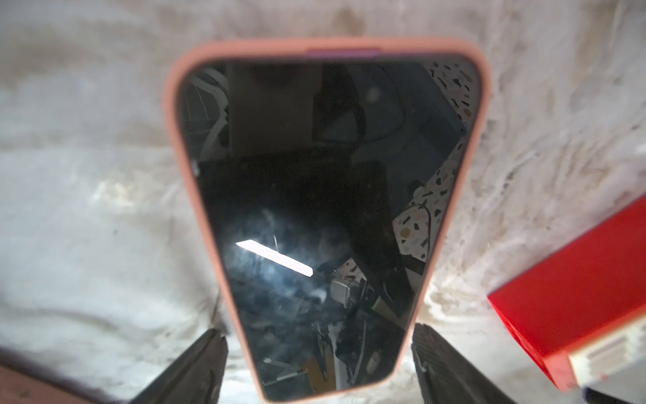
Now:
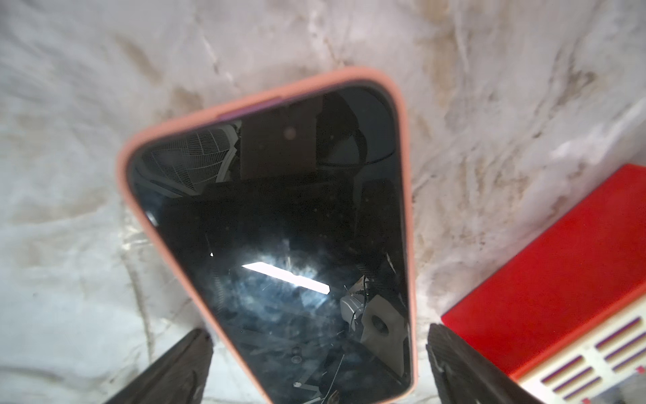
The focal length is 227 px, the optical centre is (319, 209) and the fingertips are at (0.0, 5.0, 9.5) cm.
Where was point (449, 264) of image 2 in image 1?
[514, 245]
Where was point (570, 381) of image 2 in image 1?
[604, 359]
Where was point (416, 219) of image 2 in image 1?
[505, 197]
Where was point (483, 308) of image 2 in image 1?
[525, 292]
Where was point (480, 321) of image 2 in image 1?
[521, 304]
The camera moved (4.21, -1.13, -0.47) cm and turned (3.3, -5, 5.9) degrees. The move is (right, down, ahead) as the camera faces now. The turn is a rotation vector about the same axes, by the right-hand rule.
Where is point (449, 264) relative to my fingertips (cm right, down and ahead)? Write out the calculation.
In image 1: (514, 245)
Lens distortion: small
Corrected for the turn = (514, 245) rotated by (-3.3, 5, -5.9) degrees = (557, 239)
Shift in x = 557 - 449 = 108 px
Pixels from centre = 557 - 319 = 238 px
Depth = (focal length · move right - pixels from centre · move ahead) / shift = (227 · 4.21 - 238 · (-0.47)) / 108 = (955.67 - (-111.86)) / 108 = 1067.53 / 108 = 9.9 cm
Right of the camera ≈ 5.7 cm
Down from the camera ≈ 2.2 cm
From the fingertips = (right, down, depth) - fingertips = (5.7, 2.2, 9.9) - (0.0, 5.0, 9.5) = (5.7, -2.8, 0.4) cm
Would the fingertips close on that exact spot? no
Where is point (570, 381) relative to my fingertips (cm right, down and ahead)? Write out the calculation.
In image 1: (604, 359)
Lens distortion: small
Corrected for the turn = (604, 359) rotated by (-3.3, 5, -5.9) degrees = (694, 363)
Shift in x = 694 - 570 = 124 px
Pixels from centre = 694 - 319 = 375 px
Depth = (focal length · move right - pixels from centre · move ahead) / shift = (227 · 4.21 - 375 · (-0.47)) / 124 = (955.67 - (-176.25)) / 124 = 1131.92 / 124 = 9.1 cm
Right of the camera ≈ 10.2 cm
Down from the camera ≈ 6.5 cm
From the fingertips = (right, down, depth) - fingertips = (10.2, 6.5, 9.1) - (0.0, 5.0, 9.5) = (10.2, 1.5, -0.4) cm
Would the fingertips close on that exact spot? no
